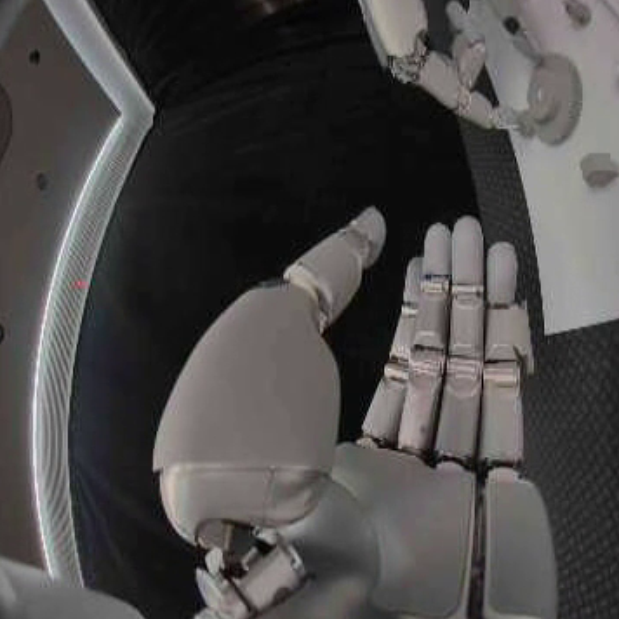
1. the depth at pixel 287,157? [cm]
79.8 cm.
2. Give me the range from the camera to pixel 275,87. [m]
0.945 m.
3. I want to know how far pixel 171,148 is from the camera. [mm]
1123 mm.
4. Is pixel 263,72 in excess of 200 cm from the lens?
Nope.
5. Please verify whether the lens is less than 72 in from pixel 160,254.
Yep.
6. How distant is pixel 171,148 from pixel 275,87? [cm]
65.5 cm.
